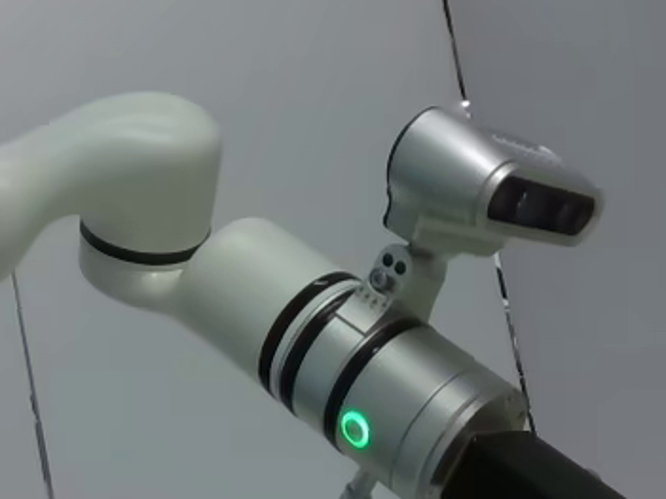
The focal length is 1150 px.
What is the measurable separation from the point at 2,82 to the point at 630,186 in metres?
0.463

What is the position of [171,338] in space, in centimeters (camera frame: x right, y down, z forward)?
(-12.3, 6.8, 87.1)

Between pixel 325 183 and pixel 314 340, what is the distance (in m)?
0.466

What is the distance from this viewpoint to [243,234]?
0.523 m

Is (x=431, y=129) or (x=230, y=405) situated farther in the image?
(x=230, y=405)

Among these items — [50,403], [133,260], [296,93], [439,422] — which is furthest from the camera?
[296,93]

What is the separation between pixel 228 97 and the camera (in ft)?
3.015

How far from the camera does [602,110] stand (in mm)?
849

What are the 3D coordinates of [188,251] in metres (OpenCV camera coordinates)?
(-0.067, 0.001, 0.527)

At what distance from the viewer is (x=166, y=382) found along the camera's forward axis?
865 millimetres

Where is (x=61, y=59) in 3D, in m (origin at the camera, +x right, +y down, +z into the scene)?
(-0.207, -0.145, 0.871)

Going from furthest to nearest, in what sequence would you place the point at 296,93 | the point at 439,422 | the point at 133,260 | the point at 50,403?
the point at 296,93 > the point at 50,403 > the point at 133,260 > the point at 439,422

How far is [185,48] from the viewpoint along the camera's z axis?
2.988 feet

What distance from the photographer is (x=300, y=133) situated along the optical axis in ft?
3.079

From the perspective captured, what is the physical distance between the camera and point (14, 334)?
826mm

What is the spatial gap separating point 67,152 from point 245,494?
1.489ft

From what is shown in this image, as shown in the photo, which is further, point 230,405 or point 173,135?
point 230,405

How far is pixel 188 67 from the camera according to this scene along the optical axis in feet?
2.985

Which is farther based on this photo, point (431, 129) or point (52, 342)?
point (52, 342)

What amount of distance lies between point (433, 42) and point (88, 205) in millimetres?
558

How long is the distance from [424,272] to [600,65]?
1.338 feet

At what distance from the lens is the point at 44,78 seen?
2.833ft

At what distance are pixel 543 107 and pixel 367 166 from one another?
0.148 meters
